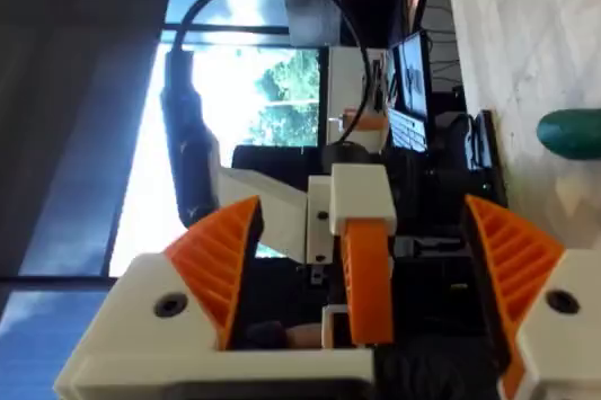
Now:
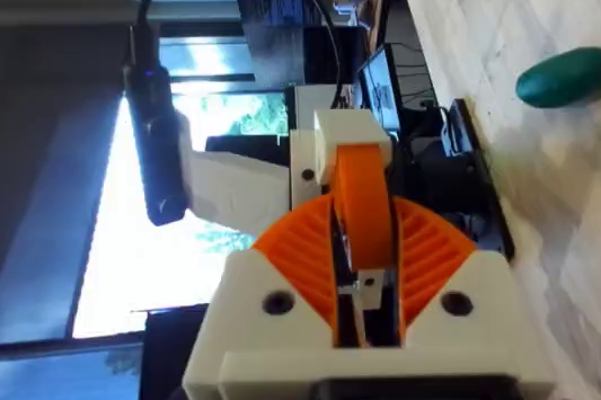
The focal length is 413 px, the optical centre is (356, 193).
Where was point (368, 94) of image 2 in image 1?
[400, 72]
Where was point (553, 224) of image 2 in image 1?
hidden
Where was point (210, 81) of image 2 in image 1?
[245, 32]
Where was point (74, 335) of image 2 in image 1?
[110, 274]
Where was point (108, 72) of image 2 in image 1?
[144, 19]
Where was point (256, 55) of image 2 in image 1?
[292, 11]
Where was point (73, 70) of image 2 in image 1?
[113, 12]
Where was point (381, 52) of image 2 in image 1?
[416, 36]
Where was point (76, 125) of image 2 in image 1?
[114, 69]
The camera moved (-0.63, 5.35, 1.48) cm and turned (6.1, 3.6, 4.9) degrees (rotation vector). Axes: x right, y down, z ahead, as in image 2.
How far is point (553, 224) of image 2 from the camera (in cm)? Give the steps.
In image 1: hidden, so can't triangulate
Estimated depth ≈ 32.0 cm
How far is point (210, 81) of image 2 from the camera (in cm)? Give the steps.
In image 1: (245, 32)
Lens distortion: small
Without the rotation = (245, 32) rotated by (-6.1, -3.6, -4.9) degrees = (210, 89)
Parallax in y = 89 - 81 = 8 px, too small to triangulate
Estimated depth ≈ 307.1 cm
